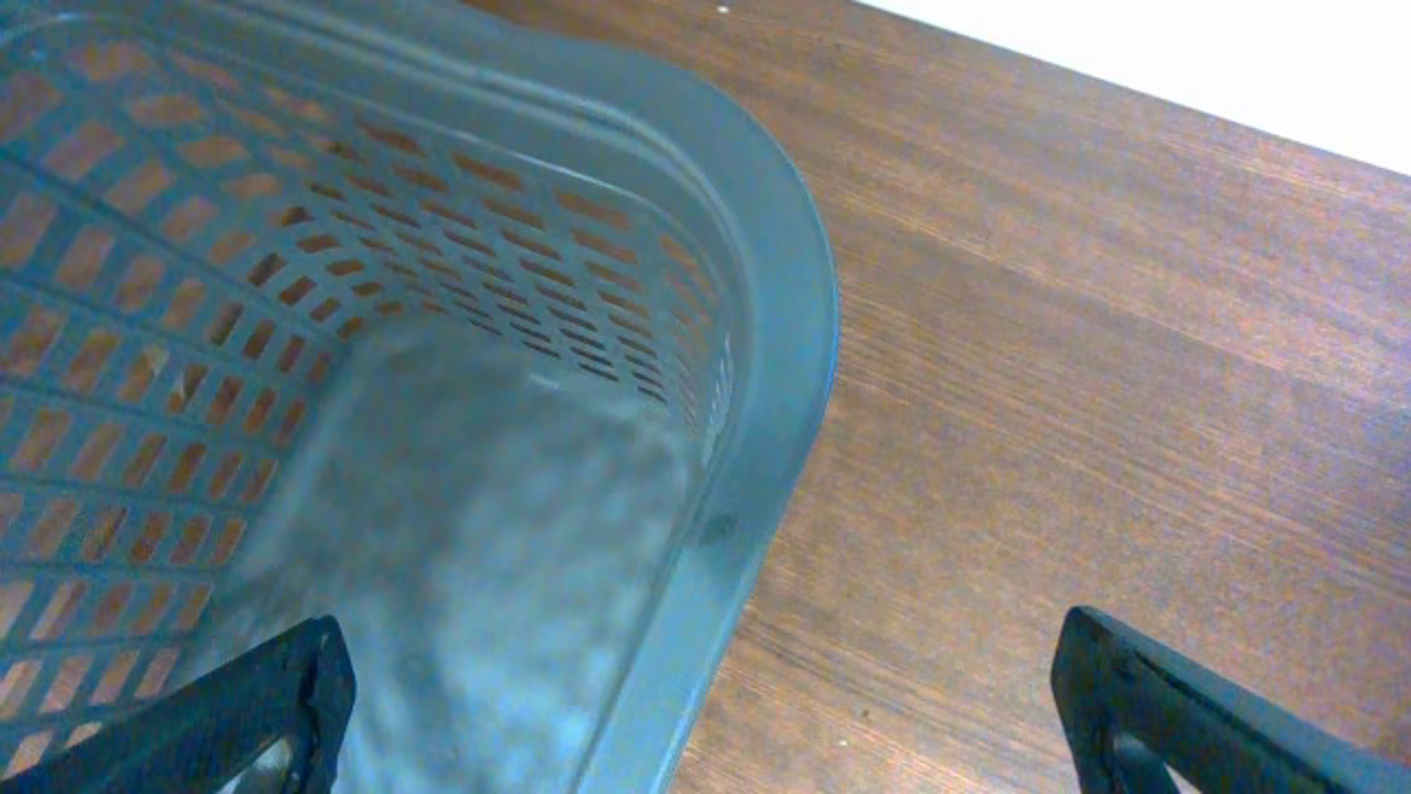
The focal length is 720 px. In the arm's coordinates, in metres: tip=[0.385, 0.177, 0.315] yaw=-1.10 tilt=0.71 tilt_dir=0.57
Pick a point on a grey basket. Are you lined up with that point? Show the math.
Grey basket: pixel (287, 243)
Where the gripper would land if lowered straight down: (719, 633)
Error right in the image ≈ -0.222 m
Error up in the image ≈ 0.167 m
Image right, in the arm's axes = (cos(yaw), sin(yaw)) = (cos(-1.10), sin(-1.10)) = (0.454, -0.891)
Image up, in the arm's axes = (-sin(yaw), cos(yaw)) = (0.891, 0.454)
Move = error right * image right + error up * image up = -0.222 * (0.454, -0.891) + 0.167 * (0.891, 0.454) = (0.048, 0.274) m
New position = tip + move = (0.385, 0.177) + (0.048, 0.274) = (0.433, 0.451) m
Distance to move = sqrt(0.048^2 + 0.274^2) = 0.278 m
Lined up (within 0.02 m)? 0.278 >= 0.02, so no
